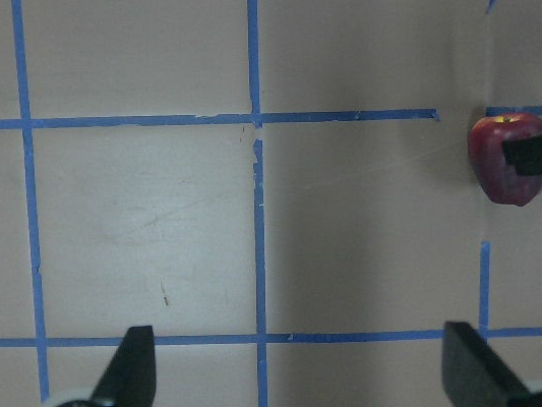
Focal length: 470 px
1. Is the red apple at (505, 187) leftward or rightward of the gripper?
Right, as far as I can tell.
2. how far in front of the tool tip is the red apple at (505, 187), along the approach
That'd be 279 millimeters.
